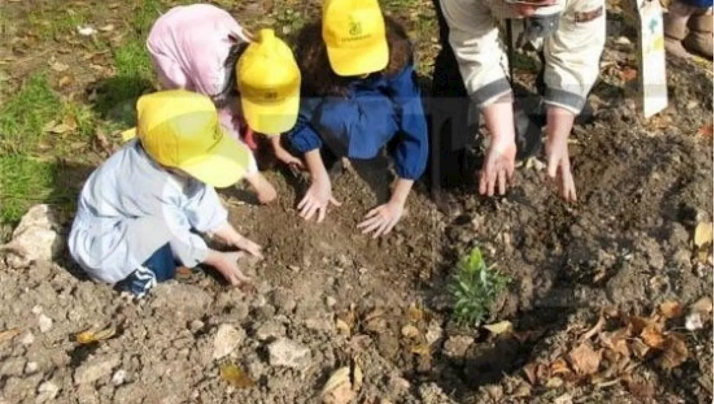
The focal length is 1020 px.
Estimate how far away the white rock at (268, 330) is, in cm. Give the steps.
Edges: (255, 333), (286, 327)
Real size ~ 9.4 cm
Apparent size = sqrt((286 - 255)**2 + (333 - 327)**2) = 32 px
Depth = focal length * real size / apparent size = 1020 * 9.4 / 32 = 299.6 cm
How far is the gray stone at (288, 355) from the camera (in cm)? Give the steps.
Edges: (266, 348), (310, 353)
Real size ~ 12.5 cm
Apparent size = sqrt((310 - 266)**2 + (353 - 348)**2) = 44 px
Depth = focal length * real size / apparent size = 1020 * 12.5 / 44 = 289.8 cm
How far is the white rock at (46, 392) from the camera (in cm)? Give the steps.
Edges: (37, 389), (60, 389)
Real size ~ 6.3 cm
Apparent size = 60 - 37 = 23 px
Depth = focal length * real size / apparent size = 1020 * 6.3 / 23 = 279.4 cm
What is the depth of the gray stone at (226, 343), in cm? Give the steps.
Edges: (225, 323), (225, 356)
Real size ~ 9.8 cm
Apparent size = 356 - 323 = 33 px
Depth = focal length * real size / apparent size = 1020 * 9.8 / 33 = 302.9 cm
